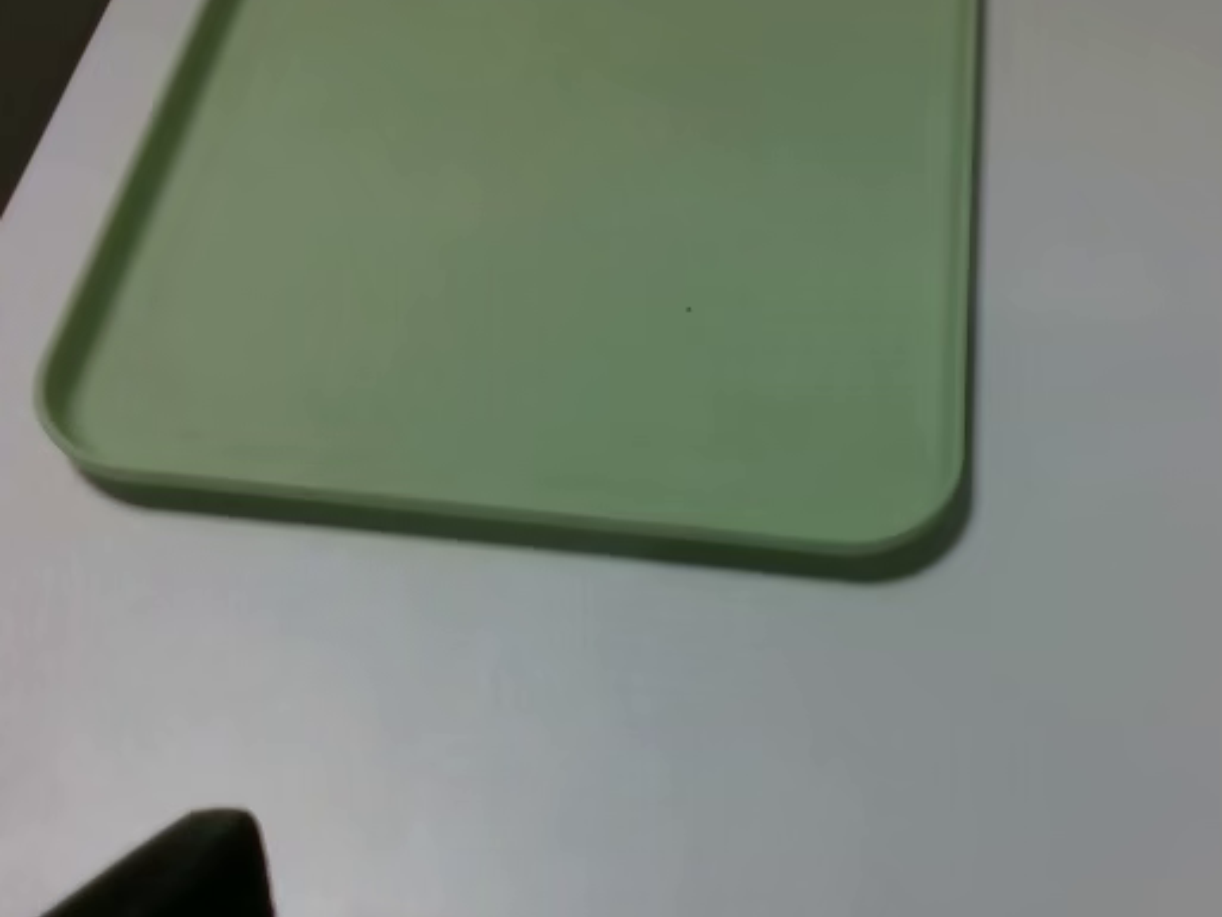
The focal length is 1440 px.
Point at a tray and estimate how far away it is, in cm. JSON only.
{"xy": [575, 256], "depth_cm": 45.2}
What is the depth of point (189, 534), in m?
0.397
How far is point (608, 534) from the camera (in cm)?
40.3
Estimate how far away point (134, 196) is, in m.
0.452
